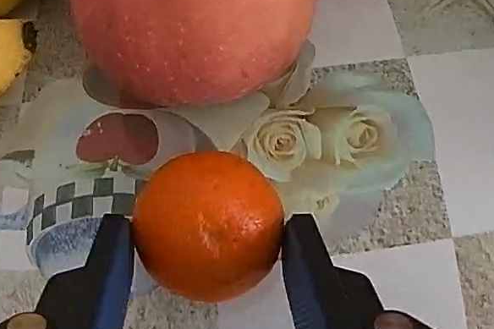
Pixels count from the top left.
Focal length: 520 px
estimated width of the small orange mandarin at column 210, row 226 = 1.4 inches
